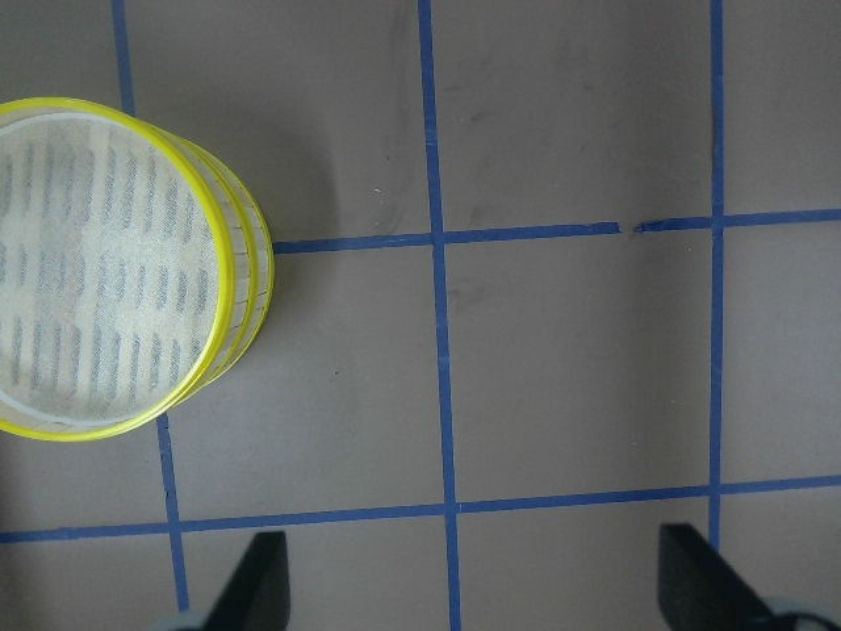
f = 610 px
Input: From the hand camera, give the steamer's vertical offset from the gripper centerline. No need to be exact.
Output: 70 mm up
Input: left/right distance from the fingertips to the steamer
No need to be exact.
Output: 222 mm to the left
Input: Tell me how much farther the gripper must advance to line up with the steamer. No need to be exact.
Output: 265 mm
